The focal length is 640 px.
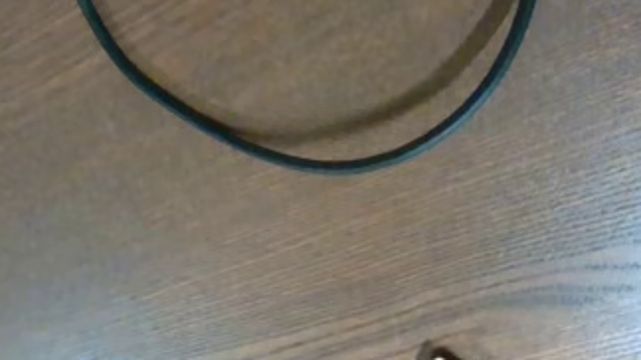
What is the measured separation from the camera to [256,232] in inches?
11.44

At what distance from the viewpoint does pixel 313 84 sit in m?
0.27

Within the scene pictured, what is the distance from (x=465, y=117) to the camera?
0.26 m

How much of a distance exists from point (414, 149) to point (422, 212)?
2.8cm

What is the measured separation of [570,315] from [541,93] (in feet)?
0.32

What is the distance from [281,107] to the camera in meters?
0.27

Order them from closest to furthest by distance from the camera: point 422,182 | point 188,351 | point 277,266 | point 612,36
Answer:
point 612,36
point 422,182
point 277,266
point 188,351

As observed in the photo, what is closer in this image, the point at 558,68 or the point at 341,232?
the point at 558,68

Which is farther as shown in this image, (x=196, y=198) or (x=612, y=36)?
(x=196, y=198)

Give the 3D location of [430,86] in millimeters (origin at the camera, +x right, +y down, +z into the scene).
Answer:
(43, -37, 260)

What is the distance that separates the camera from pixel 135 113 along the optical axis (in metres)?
0.28

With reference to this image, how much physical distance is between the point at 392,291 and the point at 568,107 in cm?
10.5

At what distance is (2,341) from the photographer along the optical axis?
334mm

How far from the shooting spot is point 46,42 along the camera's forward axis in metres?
0.28

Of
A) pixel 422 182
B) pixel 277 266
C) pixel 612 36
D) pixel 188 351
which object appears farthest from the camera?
pixel 188 351

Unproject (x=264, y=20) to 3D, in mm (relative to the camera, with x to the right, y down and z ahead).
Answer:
(-23, -64, 262)

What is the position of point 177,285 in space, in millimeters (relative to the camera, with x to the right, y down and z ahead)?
(-70, 51, 306)

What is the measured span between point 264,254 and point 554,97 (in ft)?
0.45

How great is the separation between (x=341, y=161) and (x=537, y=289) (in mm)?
99

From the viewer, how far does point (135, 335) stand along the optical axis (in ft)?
1.04

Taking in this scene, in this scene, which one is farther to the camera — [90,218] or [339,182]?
[90,218]

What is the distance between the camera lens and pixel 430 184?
0.27m

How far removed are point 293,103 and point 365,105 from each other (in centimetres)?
3.0
